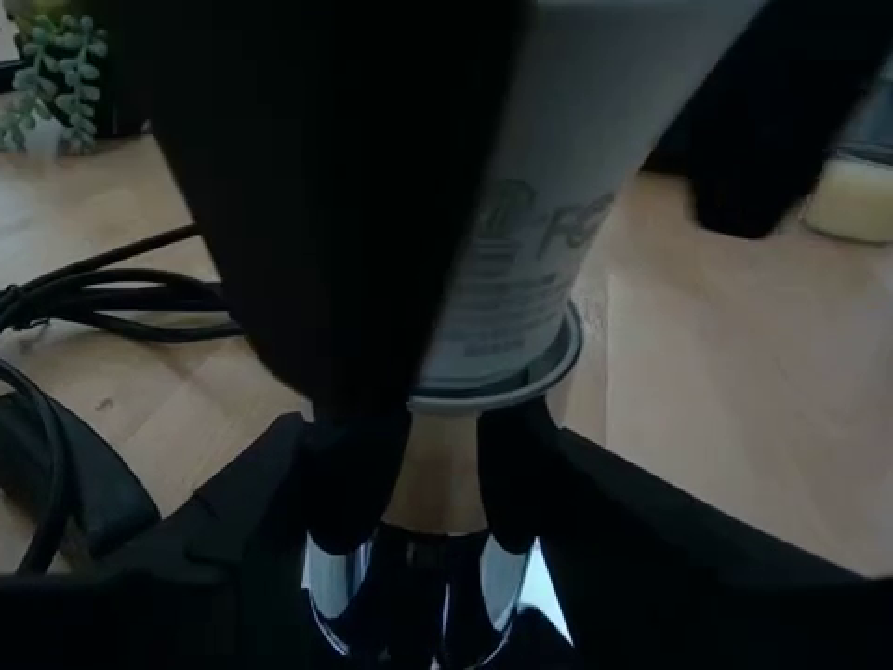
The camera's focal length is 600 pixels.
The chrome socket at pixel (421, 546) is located 0.9 in from the end effector's fingertips.
